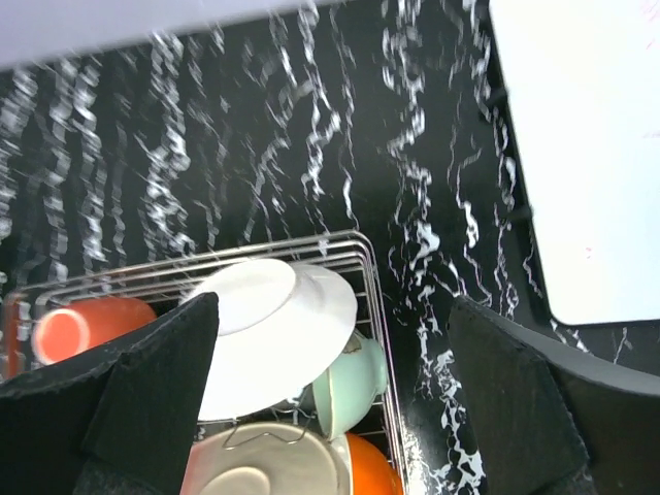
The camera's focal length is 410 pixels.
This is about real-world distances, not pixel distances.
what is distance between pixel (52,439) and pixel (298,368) Best guess: 0.263 meters.
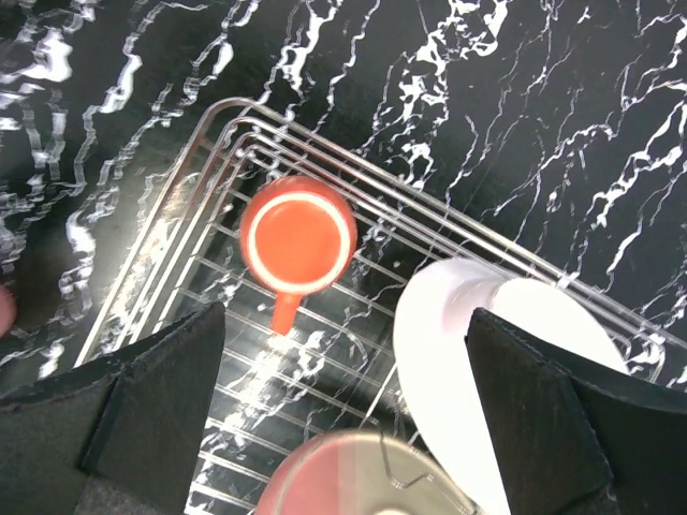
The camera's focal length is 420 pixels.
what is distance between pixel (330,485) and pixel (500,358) Best guess: 0.230 meters.
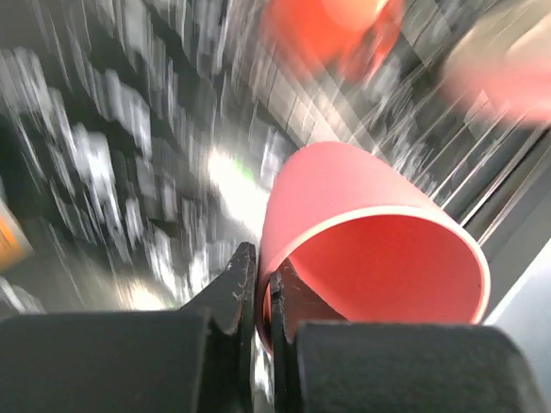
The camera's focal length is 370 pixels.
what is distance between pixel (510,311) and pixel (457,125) Best guess: 0.269 meters.
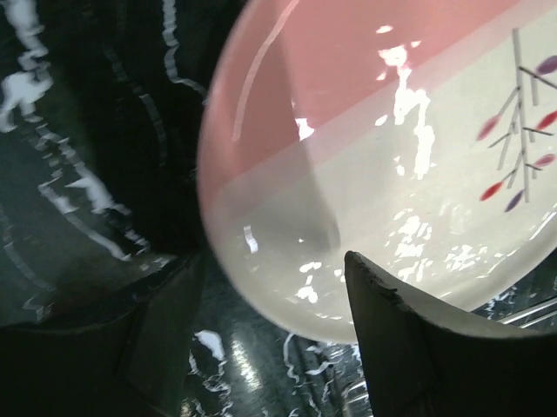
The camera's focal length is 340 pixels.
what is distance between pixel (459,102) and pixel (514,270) Best guess: 0.121 meters.
